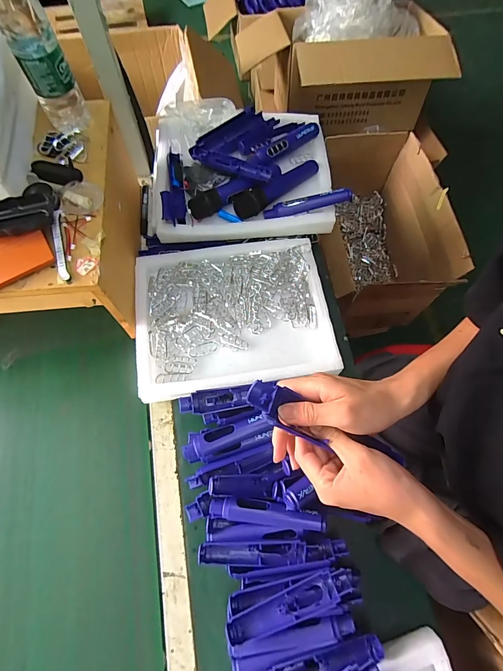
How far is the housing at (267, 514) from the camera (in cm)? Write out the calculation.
Edges: (209, 506), (325, 522)
Physical size ≈ 17.5 cm
Apparent size = sqrt((325 - 209)^2 + (522 - 506)^2) = 117 px
Focal length ≈ 350 px
Distance = focal length * physical size / apparent size = 350 * 17.5 / 117 = 52.4 cm
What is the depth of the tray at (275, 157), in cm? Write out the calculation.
Edges: (155, 172), (330, 172)
Physical size ≈ 36.9 cm
Apparent size = 330 - 155 = 175 px
Distance = focal length * physical size / apparent size = 350 * 36.9 / 175 = 73.8 cm
